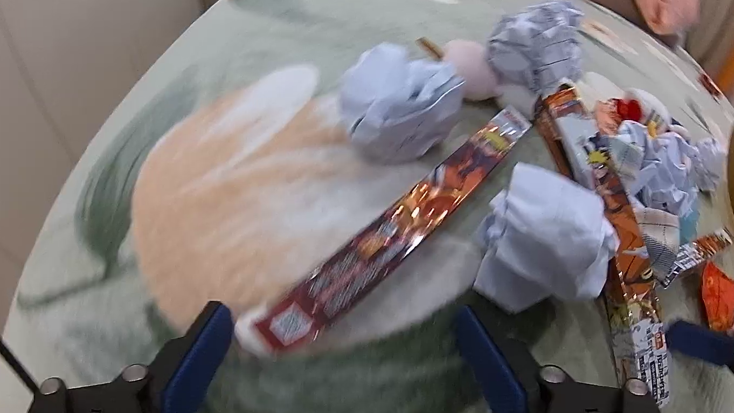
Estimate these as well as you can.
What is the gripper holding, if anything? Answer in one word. Nothing
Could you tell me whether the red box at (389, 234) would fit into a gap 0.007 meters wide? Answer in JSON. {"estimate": false}
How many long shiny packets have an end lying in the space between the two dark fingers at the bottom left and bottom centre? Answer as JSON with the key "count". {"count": 1}
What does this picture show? Crumpled white paper, long shiny packets with cartoon characters on them and a pile of mixed small items lie on a patterned cloth, with dark gripper fingers at the bottom.
